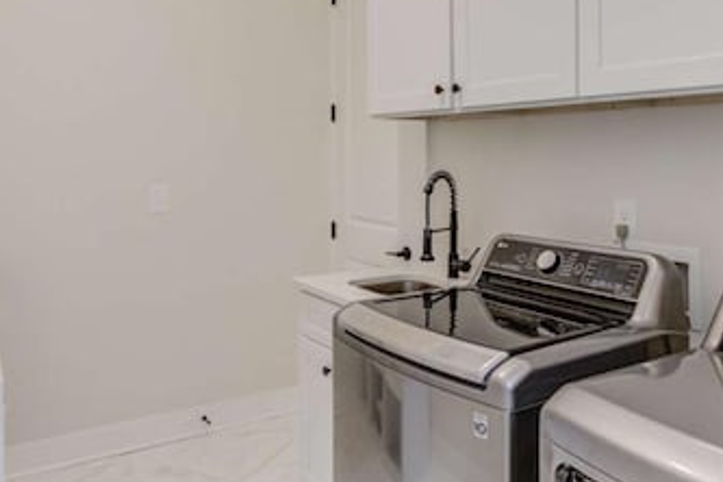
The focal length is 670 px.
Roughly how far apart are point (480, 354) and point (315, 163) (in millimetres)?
2292

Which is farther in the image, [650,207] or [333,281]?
[333,281]

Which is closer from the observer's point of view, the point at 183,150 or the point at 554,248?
the point at 554,248

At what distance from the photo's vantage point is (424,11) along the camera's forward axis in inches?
79.4

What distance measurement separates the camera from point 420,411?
141cm

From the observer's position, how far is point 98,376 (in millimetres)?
3058

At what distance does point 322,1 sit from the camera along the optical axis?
3347mm

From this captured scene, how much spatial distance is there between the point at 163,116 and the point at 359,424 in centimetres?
196

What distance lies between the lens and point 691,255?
1.65m

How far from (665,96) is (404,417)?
3.00 ft

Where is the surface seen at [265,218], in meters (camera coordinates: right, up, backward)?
(-0.46, 0.13, -3.37)

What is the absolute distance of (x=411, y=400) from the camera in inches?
56.3

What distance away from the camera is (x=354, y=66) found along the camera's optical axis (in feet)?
10.6

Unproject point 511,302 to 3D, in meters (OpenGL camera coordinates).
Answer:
(0.40, -0.16, -1.78)

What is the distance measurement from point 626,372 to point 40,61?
2580mm

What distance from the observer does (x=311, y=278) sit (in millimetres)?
2433

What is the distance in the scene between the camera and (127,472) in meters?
2.92

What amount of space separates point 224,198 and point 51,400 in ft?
3.58

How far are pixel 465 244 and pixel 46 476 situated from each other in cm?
192

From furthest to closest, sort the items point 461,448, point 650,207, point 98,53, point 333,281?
point 98,53, point 333,281, point 650,207, point 461,448

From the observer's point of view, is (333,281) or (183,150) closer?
(333,281)

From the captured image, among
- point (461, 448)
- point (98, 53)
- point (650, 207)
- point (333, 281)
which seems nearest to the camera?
point (461, 448)

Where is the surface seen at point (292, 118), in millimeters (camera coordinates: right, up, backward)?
(-345, 634, -3372)
